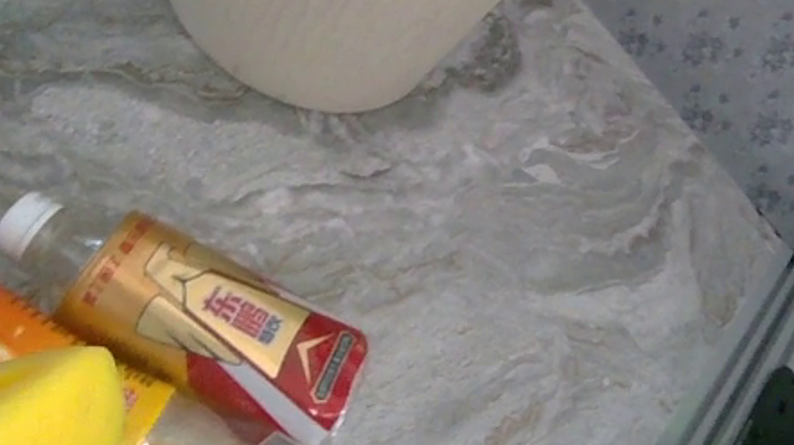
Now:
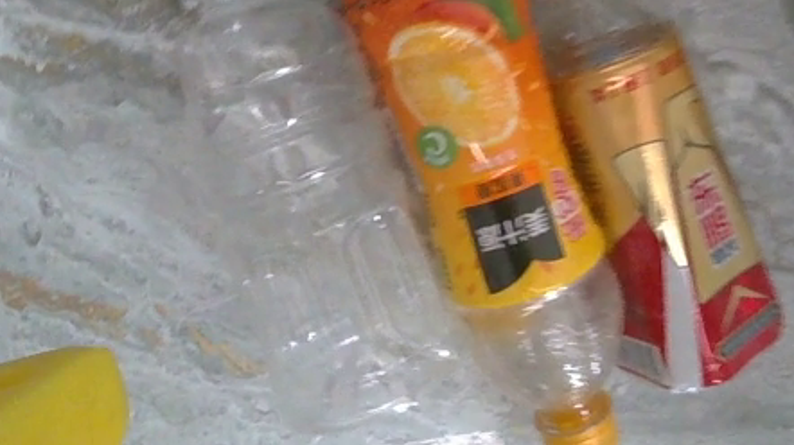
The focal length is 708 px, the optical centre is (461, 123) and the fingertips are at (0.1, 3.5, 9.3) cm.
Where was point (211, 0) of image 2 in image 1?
out of view
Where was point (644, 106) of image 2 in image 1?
[128, 282]
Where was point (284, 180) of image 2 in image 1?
out of view
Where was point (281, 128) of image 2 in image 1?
out of view
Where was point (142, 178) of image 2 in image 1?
out of view
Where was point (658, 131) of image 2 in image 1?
[151, 290]
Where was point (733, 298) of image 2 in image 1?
[302, 355]
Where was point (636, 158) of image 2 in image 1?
[149, 318]
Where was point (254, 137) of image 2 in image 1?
out of view
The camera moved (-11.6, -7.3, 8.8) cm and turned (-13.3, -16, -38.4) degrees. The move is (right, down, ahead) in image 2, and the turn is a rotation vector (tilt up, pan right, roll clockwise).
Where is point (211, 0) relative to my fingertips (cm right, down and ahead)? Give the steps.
Match in image 1: out of view, so can't triangulate
Estimated depth ≈ 21.6 cm
Right of the camera = (x − centre x) × depth / focal length = (211 − 461) × 21.6 / 708 = -7.6 cm
Down from the camera = (y − centre y) × depth / focal length = (0 − 123) × 21.6 / 708 = -3.8 cm
Offset = (right, down, depth) − fingertips = (-7.6, -3.8, 21.6) − (0.1, 3.5, 9.3) = (-7.7, -7.3, 12.3) cm
Between the fingers? no
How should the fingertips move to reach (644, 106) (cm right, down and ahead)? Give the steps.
Match in image 1: (128, 282)
Lens distortion: small
With the camera's turn undone = (128, 282) rotated by (13.3, 16, 38.4) degrees = (360, -40)
Shift in x = 360 − 644 = -284 px
Pixels from centre = 360 − 461 = -101 px
Depth = (focal length × move right − pixels from centre × move ahead) / shift = (708 × (-11.6) − (-101) × 8.8) / (-284) = (-8212.8 − (-888.8)) / (-284) = -7324 / (-284) = 25.8 cm
Right of the camera = (x − centre x) × depth / focal length = (644 − 461) × 25.8 / 708 = 6.7 cm
Down from the camera = (y − centre y) × depth / focal length = (106 − 123) × 25.8 / 708 = -0.6 cm
Offset = (right, down, depth) − fingertips = (6.7, -0.6, 25.8) − (0.1, 3.5, 9.3) = (6.6, -4.1, 16.5) cm
Between the fingers? no
